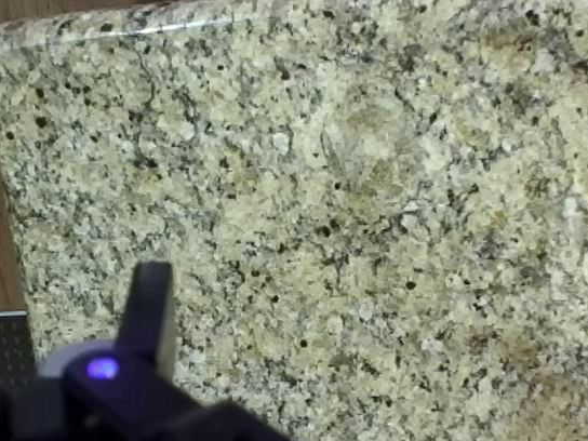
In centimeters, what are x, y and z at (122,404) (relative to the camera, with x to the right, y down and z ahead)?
(-2.4, 2.5, 10.8)

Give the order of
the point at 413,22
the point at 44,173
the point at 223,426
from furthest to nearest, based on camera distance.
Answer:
the point at 44,173, the point at 413,22, the point at 223,426

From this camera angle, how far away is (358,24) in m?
0.44

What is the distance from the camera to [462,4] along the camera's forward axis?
0.43m

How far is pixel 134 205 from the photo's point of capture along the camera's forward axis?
0.48 metres

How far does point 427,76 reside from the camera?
445 mm

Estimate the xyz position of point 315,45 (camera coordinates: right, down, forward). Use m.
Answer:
(0.011, -0.098, 0.445)

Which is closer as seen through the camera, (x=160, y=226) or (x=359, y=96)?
(x=359, y=96)

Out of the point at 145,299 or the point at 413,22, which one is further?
the point at 413,22

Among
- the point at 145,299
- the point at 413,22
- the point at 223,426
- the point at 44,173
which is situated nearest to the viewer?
the point at 223,426

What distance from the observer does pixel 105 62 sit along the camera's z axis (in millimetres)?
456

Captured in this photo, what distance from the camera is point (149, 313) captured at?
138mm

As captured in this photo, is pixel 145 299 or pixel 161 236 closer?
pixel 145 299

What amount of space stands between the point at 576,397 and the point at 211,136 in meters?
0.27

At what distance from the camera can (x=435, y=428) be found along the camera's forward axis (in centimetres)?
49.8

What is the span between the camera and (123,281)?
49.0 cm

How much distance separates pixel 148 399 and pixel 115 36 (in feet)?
1.24

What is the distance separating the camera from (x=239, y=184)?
1.537 feet

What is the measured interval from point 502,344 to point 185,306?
0.19m

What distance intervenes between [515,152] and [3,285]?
4.104 feet

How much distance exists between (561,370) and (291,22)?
10.21 inches

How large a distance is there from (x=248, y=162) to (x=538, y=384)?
0.22 m

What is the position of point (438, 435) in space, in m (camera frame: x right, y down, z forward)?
(0.089, 0.134, 0.499)
